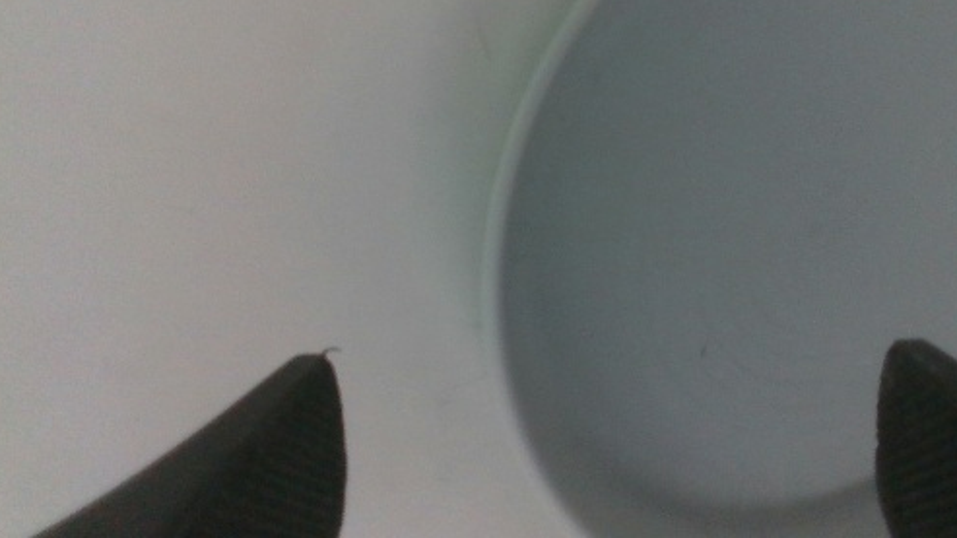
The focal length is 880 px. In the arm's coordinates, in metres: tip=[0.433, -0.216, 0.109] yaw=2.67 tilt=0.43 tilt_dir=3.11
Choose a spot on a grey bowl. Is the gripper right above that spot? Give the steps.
Grey bowl: pixel (812, 208)
Spot straight below the gripper: (453, 254)
Gap right in the picture ~ 0.093 m
Gap up in the picture ~ -0.001 m
Picture right, in the arm's axes = (cos(yaw), sin(yaw)) = (cos(2.67), sin(2.67)) = (-0.891, 0.454)
Picture up, in the arm's axes = (-sin(yaw), cos(yaw)) = (-0.454, -0.891)
Move = gap right * picture right + gap up * picture up = 0.093 * (-0.891, 0.454) + (-0.001) * (-0.454, -0.891) = (-0.082, 0.043) m
Target = tip + move = (0.433, -0.216) + (-0.082, 0.043) = (0.351, -0.173) m
Distance to move = sqrt((-0.082)**2 + 0.043**2) = 0.093 m
Lined up (within 0.02 m)? 0.093 >= 0.02, so no
